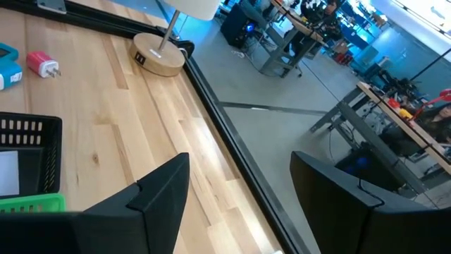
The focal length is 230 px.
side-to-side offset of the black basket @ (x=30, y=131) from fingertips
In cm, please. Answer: left: 26.3
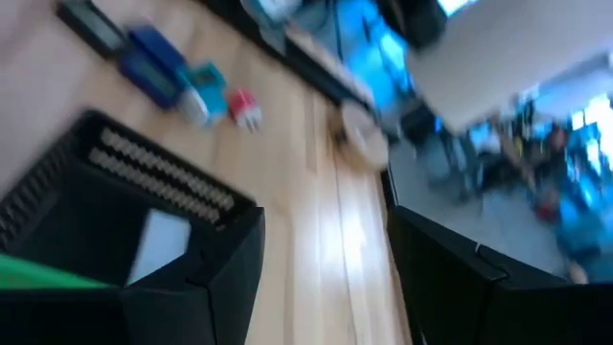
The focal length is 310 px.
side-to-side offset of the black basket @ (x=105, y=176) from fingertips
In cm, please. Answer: left: 17.5
